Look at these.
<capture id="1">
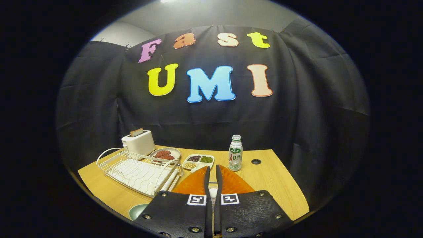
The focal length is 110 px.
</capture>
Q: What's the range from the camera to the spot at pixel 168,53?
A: about 69.9 cm
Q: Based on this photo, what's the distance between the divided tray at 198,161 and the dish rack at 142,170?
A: about 30.7 cm
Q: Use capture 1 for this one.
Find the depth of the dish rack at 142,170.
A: about 40.1 cm
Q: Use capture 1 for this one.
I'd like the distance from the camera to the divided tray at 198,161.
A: about 53.4 cm
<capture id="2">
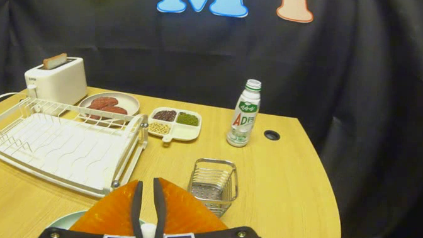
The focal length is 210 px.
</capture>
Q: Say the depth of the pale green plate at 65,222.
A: about 21.2 cm
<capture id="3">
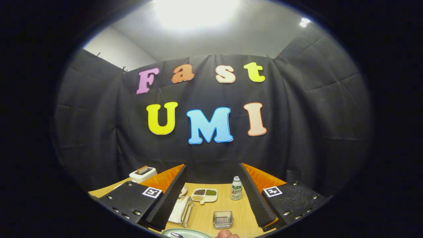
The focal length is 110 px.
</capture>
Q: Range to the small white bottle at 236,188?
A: about 43.9 cm
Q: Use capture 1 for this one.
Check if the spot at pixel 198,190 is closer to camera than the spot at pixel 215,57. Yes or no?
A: yes
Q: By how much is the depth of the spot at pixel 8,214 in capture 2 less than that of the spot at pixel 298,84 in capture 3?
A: 42.8 cm
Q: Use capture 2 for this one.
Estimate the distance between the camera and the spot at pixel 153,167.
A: about 43.5 cm
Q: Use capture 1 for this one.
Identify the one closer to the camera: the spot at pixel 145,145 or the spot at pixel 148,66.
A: the spot at pixel 145,145
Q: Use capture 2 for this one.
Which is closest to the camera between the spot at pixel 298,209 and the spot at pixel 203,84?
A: the spot at pixel 298,209
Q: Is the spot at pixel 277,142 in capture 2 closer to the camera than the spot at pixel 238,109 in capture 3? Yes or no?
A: yes
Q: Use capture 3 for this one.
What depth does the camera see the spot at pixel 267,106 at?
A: about 82.1 cm
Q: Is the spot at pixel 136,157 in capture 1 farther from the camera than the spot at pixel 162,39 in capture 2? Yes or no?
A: no
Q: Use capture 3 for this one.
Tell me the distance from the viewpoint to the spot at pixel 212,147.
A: about 80.7 cm
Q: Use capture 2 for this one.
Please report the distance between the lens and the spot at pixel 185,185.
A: about 40.6 cm
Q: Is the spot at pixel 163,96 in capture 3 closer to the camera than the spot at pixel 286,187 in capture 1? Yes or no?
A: no
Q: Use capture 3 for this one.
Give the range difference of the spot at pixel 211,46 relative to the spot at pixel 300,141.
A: about 102.0 cm
